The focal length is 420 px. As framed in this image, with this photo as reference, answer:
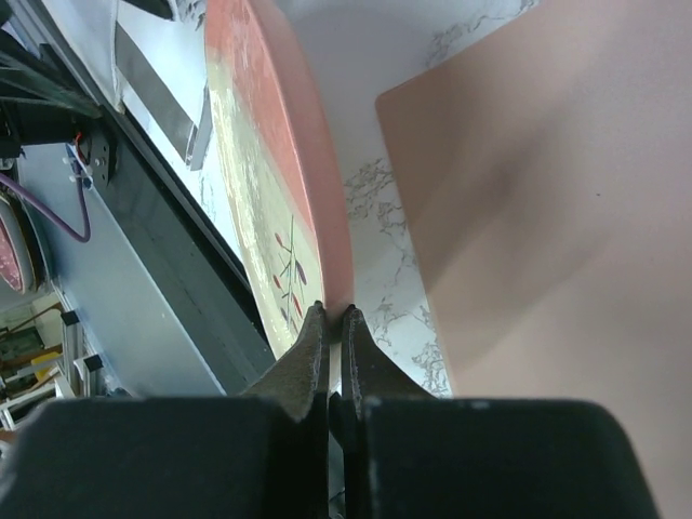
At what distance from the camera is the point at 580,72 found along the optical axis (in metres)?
0.147

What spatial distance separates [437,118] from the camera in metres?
0.190

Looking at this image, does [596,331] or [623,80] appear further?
[596,331]

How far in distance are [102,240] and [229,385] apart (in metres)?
0.304

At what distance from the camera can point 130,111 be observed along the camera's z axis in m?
0.413

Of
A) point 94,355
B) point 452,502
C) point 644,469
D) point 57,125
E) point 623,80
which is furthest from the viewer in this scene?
point 94,355

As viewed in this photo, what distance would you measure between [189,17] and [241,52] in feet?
0.480

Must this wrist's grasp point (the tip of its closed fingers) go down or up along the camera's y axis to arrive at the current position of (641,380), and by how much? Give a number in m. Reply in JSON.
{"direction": "down", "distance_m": 0.025}

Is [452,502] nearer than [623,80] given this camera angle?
Yes

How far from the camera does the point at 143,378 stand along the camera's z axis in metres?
0.617

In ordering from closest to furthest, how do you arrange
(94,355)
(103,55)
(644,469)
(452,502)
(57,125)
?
(452,502), (644,469), (103,55), (57,125), (94,355)

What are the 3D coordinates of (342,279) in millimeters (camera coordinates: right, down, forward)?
(-1, 6, 132)

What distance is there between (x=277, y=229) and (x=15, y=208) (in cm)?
76.7

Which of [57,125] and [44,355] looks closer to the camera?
[57,125]

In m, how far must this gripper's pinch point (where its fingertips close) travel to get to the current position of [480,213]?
0.084

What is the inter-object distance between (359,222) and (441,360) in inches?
3.55

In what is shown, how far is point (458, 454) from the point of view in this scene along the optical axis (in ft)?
0.105

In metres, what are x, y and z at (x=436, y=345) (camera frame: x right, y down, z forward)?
(0.051, 0.047, 0.232)

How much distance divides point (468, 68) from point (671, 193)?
3.48 inches

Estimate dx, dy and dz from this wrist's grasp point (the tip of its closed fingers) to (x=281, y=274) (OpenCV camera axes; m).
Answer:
(-0.030, -0.014, 0.069)

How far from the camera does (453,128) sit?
0.186 meters

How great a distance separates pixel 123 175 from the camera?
0.458m

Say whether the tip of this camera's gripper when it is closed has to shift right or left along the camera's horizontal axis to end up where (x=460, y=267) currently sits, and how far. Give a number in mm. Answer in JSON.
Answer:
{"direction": "right", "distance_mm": 57}

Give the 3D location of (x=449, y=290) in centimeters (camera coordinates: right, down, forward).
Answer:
(5.2, 1.5, 21.1)

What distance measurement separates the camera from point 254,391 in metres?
0.079

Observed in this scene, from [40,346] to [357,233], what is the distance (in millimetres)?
4909

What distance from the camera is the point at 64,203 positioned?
64.9 cm
